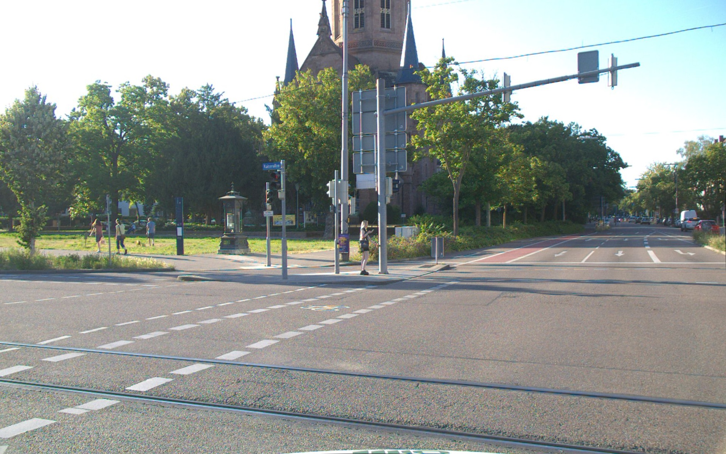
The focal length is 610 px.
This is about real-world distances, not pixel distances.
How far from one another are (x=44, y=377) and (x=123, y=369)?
791mm

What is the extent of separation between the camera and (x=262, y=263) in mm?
27865

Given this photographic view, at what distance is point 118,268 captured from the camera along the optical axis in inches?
941

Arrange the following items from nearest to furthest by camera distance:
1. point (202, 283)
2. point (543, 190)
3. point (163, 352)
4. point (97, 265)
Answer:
point (163, 352) < point (202, 283) < point (97, 265) < point (543, 190)

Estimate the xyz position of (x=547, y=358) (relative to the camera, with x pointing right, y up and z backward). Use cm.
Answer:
(205, -149, -702)

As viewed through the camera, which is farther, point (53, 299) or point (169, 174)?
point (169, 174)

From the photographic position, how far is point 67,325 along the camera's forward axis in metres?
9.52

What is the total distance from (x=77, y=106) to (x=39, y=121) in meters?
52.0

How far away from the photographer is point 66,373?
6.58 metres

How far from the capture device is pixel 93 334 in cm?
881

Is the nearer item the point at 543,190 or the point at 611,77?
the point at 611,77

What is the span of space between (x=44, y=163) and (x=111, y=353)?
21.4 metres

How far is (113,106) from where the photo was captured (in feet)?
226

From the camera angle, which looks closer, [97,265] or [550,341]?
[550,341]

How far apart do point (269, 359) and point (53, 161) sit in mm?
22916

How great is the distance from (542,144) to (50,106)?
55.9 meters

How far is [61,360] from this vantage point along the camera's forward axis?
23.8ft

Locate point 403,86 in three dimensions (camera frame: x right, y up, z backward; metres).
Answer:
(1.20, 4.49, -21.07)

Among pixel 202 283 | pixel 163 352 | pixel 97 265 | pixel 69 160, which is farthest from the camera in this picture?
pixel 69 160

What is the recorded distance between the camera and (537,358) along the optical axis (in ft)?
23.2

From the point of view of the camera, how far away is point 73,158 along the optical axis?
27.5m

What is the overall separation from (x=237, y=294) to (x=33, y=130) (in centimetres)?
1650

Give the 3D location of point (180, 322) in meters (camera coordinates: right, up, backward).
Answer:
(-3.07, -1.53, -9.93)
